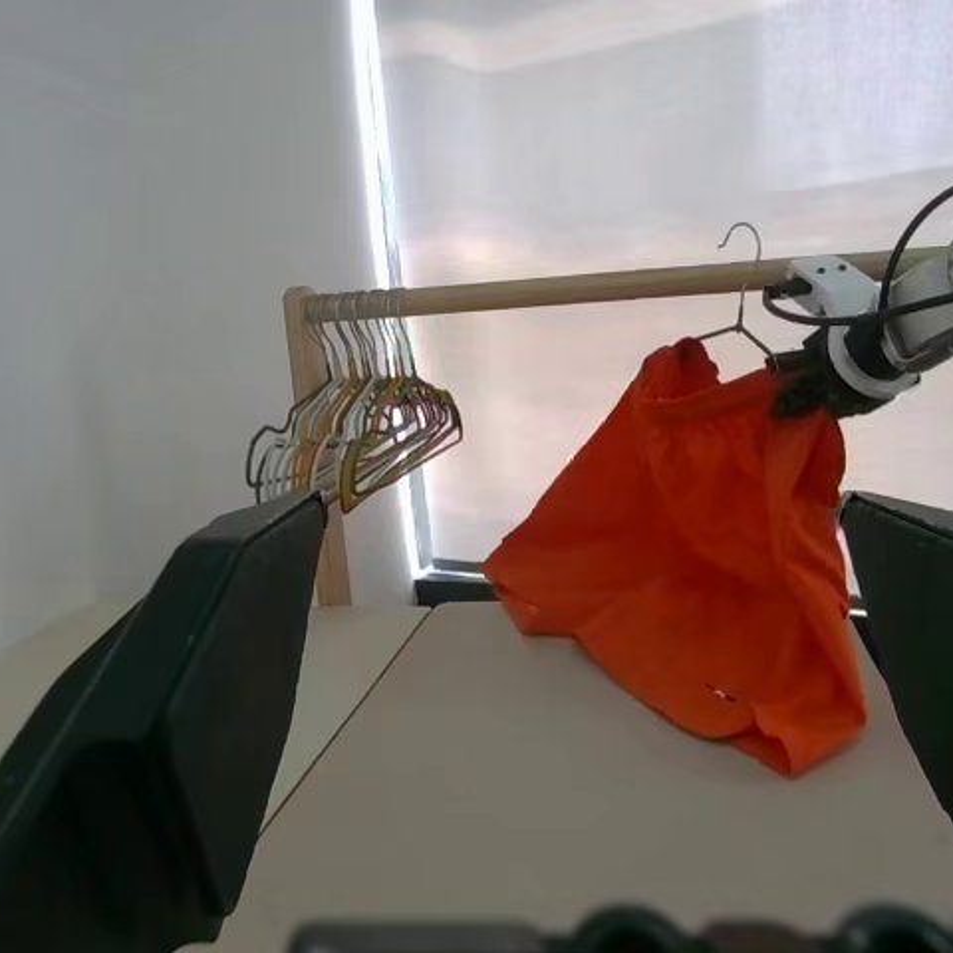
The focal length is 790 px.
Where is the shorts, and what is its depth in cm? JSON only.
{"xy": [707, 558], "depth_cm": 65.5}
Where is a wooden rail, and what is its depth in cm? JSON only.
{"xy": [568, 292], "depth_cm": 76.4}
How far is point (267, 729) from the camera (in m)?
0.082
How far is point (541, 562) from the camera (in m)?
0.773
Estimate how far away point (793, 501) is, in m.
0.587
